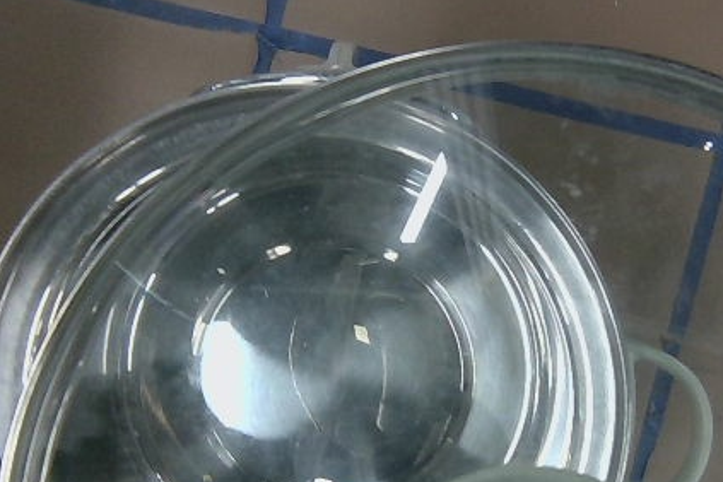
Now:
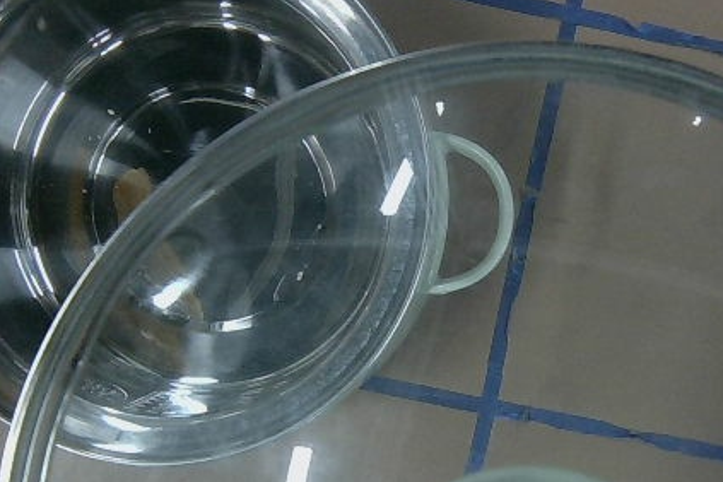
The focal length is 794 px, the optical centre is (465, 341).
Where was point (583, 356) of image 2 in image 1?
out of view
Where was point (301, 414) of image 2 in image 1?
out of view
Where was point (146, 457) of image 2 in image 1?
out of view
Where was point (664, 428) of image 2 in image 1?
out of view
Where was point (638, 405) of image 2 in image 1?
out of view
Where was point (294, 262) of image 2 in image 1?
out of view
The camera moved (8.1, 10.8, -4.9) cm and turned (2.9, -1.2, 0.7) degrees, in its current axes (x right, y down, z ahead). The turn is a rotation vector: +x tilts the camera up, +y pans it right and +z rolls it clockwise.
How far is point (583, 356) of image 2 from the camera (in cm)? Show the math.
Match in image 1: out of view, so can't triangulate
Depth: about 48.1 cm
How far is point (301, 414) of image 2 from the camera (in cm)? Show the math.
Match in image 1: out of view, so can't triangulate
Depth: about 36.7 cm
